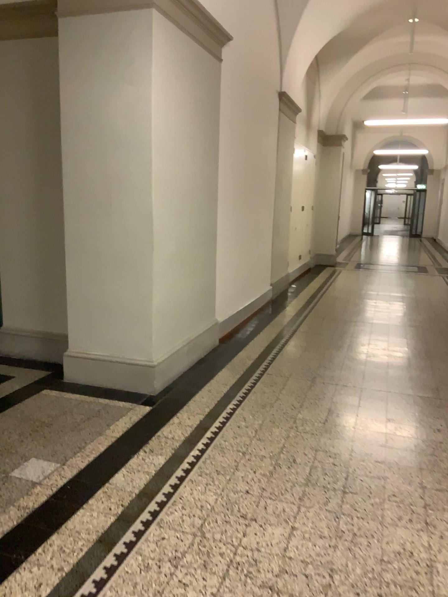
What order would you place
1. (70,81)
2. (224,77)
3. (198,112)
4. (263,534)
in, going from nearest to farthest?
(263,534) → (70,81) → (198,112) → (224,77)

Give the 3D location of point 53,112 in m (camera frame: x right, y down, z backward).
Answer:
(-1.42, -1.51, -4.20)

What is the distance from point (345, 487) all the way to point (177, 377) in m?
1.89

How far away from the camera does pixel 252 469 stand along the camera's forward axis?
2.87 metres

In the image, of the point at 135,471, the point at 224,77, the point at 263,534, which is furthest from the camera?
the point at 224,77

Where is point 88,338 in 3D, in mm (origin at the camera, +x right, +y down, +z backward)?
(-1073, 369, -3990)

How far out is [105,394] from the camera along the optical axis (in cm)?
384

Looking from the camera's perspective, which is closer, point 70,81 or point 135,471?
point 135,471

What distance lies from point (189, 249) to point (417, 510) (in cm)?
267

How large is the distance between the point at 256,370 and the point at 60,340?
1.81 meters

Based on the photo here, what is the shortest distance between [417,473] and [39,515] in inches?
80.6

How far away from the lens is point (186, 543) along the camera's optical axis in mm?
2221

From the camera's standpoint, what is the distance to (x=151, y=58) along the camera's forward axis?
11.2ft

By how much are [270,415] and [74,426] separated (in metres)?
1.36

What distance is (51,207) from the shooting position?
4.39m

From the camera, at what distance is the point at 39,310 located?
4617 millimetres

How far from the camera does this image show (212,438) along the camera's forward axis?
10.5 ft

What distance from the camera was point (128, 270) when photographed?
3.77m

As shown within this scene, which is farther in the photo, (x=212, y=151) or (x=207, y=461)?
(x=212, y=151)

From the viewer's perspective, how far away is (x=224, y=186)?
189 inches

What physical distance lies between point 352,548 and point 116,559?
103 cm

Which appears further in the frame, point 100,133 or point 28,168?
point 28,168

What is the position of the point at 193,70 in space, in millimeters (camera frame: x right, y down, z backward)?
(-244, -1839, -4137)
